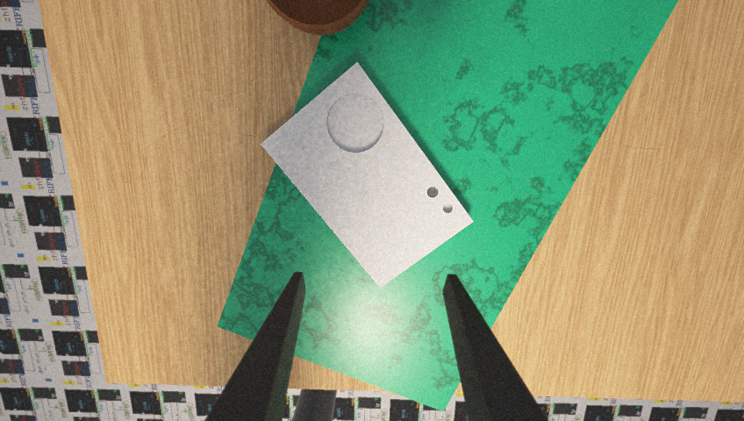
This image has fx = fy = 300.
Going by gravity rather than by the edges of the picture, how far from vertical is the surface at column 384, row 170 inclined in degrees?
90
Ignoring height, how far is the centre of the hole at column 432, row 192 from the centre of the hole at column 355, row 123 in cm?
10
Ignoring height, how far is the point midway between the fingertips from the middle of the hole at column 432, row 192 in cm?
6
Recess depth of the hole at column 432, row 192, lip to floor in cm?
1
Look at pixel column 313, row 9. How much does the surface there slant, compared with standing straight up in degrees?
90
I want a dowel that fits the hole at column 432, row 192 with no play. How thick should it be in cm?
1
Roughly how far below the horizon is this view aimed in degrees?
78
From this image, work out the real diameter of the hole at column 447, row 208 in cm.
1
